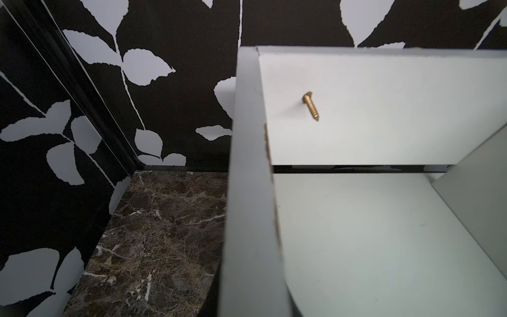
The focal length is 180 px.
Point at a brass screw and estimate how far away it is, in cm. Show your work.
Pixel: (310, 106)
Edge pixels: (306, 93), (314, 118)
Size in pixels = √((314 - 306)² + (118 - 93)²) = 26 px
True size ≈ 1.5 cm
Distance = focal length × true size / size in pixels = 180 × 1.5 / 26 = 10.4 cm
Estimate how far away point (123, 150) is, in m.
0.460
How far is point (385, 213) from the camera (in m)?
0.146
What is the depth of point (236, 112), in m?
0.066
